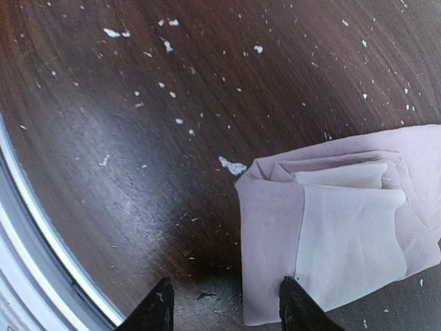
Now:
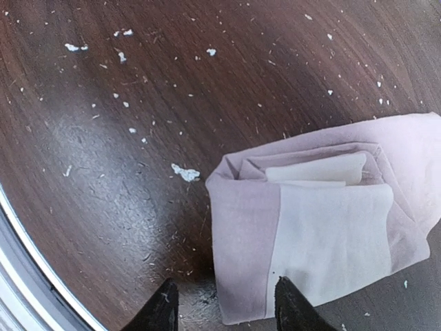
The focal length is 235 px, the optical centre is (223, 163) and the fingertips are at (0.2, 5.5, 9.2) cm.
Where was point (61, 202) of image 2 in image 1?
[95, 193]
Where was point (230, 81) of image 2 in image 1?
[277, 78]
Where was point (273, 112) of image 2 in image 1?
[315, 112]
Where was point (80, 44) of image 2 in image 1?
[122, 30]
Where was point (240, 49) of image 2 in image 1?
[285, 49]
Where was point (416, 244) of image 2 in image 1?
[429, 250]
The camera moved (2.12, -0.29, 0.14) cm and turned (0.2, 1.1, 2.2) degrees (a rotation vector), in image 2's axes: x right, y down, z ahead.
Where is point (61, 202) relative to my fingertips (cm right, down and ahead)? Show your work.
In image 1: (95, 193)
Lens distortion: too large to triangulate
Estimated depth ≈ 10.8 cm
Right of the camera ≈ -9.0 cm
Down from the camera ≈ 2.2 cm
Offset = (right, down, depth) − fingertips = (-9.0, 2.2, 10.8) − (0.2, 5.5, 9.2) = (-9.2, -3.3, 1.6) cm
Would the fingertips close on that exact spot? no
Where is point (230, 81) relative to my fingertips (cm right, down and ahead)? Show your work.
In image 1: (277, 78)
Lens distortion: small
Corrected for the turn = (277, 78) rotated by (-0.2, -1.1, -2.2) degrees = (269, 77)
Shift in x = 269 − 230 = 39 px
Pixels from centre = 269 − 223 = 46 px
Depth = (focal length × move right − pixels from centre × move ahead) ÷ shift = (235 × 2.12 − 46 × 0.14) ÷ 39 = (498.2 − 6.44) ÷ 39 = 491.76 ÷ 39 = 12.6 cm
Right of the camera ≈ 0.4 cm
Down from the camera ≈ -4.6 cm
Offset = (right, down, depth) − fingertips = (0.4, -4.6, 12.6) − (0.2, 5.5, 9.2) = (0.2, -10.1, 3.4) cm
Would the fingertips close on that exact spot? no
